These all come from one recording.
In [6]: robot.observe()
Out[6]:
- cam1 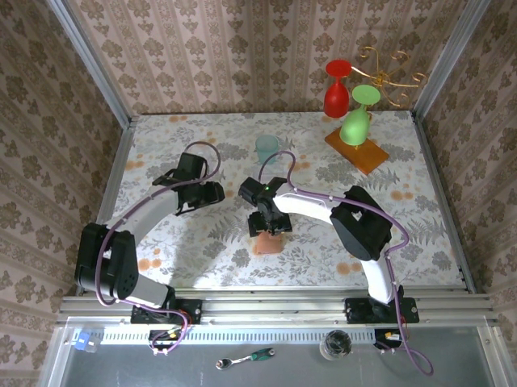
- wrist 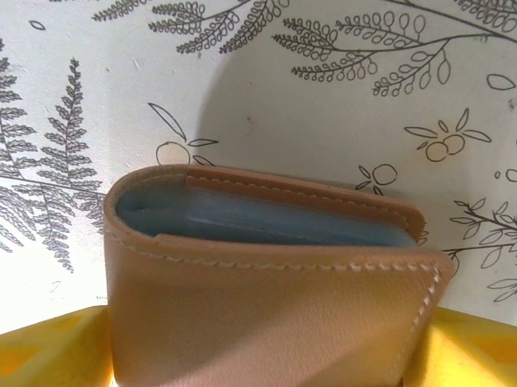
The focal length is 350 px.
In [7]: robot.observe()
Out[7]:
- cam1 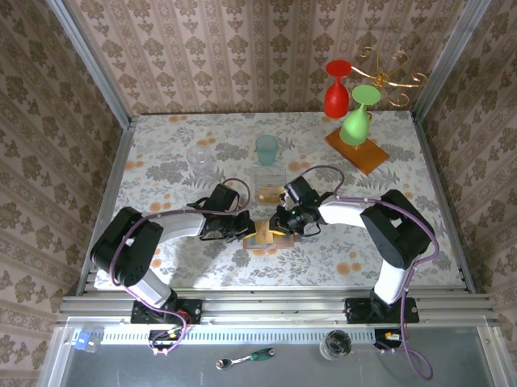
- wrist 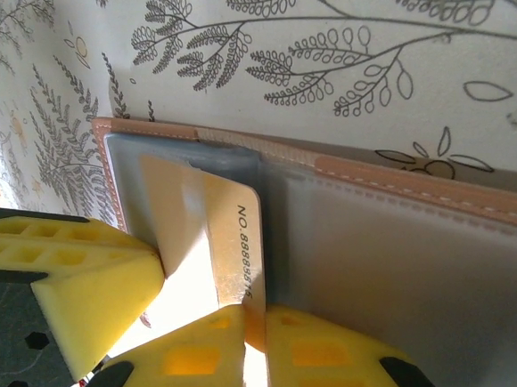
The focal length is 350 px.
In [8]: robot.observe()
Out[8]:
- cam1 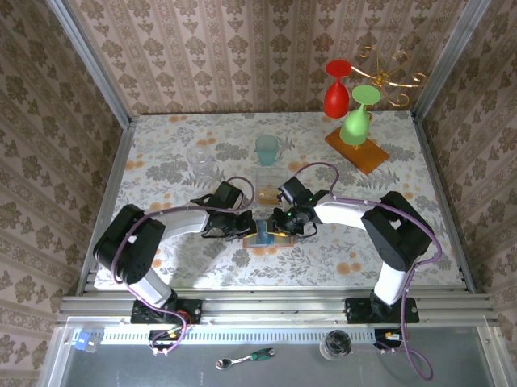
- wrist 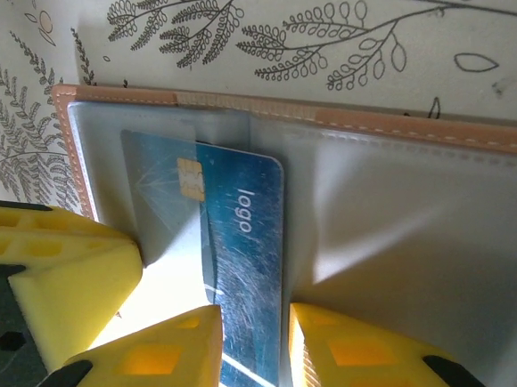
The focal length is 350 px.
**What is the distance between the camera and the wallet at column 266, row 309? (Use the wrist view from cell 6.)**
Seen from the camera, the wallet at column 266, row 309 lies at a depth of 0.069 metres.

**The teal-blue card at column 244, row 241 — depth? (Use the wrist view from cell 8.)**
Seen from the camera, the teal-blue card at column 244, row 241 lies at a depth of 0.094 metres.

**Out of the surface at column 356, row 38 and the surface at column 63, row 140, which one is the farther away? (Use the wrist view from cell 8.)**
For the surface at column 356, row 38 versus the surface at column 63, row 140, the deeper object is the surface at column 63, row 140.

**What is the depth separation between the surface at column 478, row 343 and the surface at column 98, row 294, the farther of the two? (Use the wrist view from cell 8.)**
The extra depth of the surface at column 98, row 294 over the surface at column 478, row 343 is 0.025 metres.

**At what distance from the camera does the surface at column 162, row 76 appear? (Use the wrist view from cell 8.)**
The distance between the camera and the surface at column 162, row 76 comes out to 0.100 metres.

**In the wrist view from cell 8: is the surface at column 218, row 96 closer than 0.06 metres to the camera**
No

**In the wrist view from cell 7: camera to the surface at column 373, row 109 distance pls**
By my estimate, the surface at column 373, row 109 is 0.067 metres from the camera.

